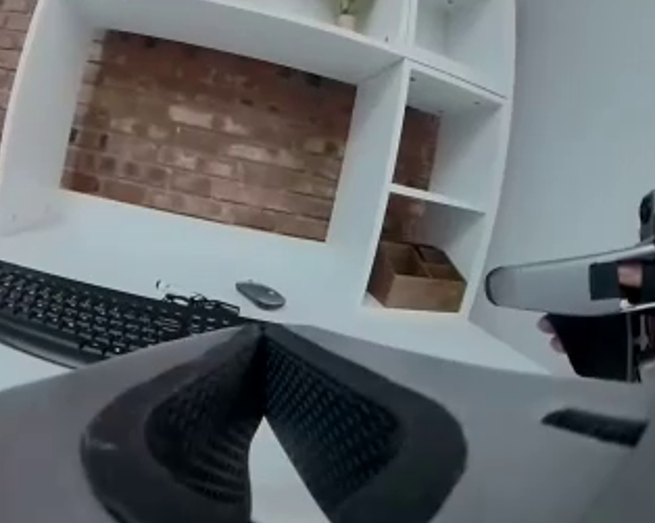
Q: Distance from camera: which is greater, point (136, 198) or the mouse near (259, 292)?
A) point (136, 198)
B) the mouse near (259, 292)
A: A
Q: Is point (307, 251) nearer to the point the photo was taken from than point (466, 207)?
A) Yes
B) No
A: B
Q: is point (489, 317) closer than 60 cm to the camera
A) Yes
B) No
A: B
